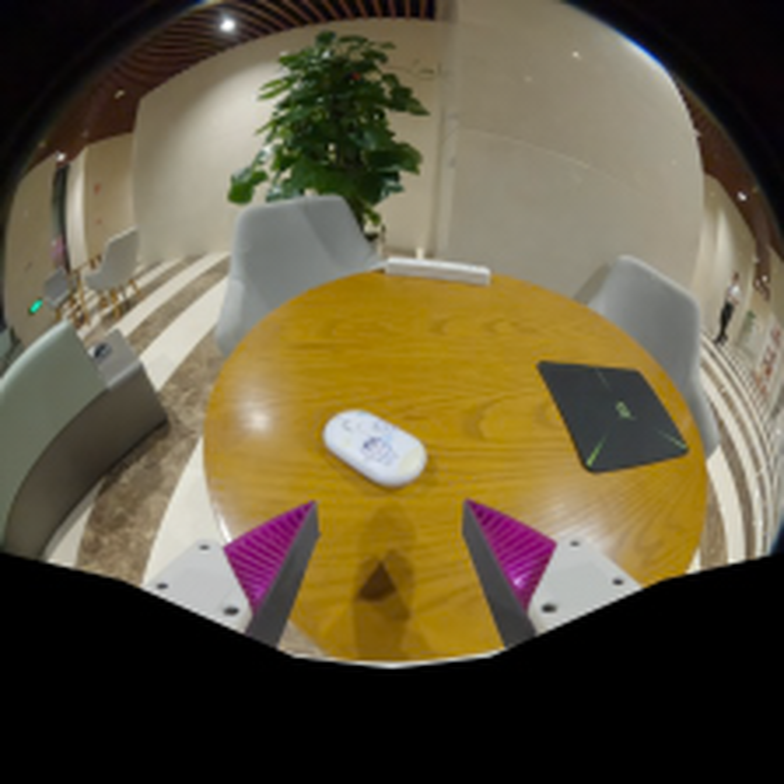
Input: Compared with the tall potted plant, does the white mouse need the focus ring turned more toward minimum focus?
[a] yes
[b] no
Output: [a] yes
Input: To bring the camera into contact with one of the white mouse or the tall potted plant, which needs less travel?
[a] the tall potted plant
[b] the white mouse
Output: [b] the white mouse
